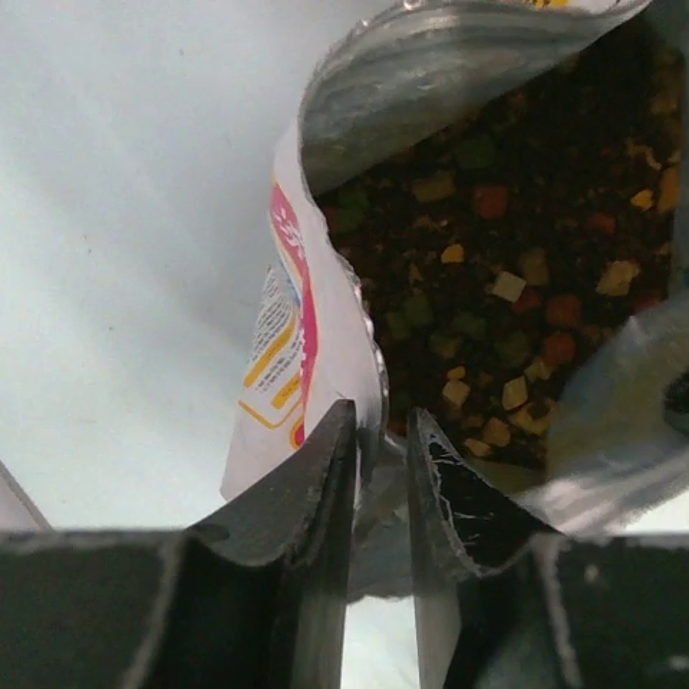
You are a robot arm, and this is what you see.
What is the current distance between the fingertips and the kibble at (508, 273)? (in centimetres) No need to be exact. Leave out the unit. 14
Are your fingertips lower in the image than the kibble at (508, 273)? yes
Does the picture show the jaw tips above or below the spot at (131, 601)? above
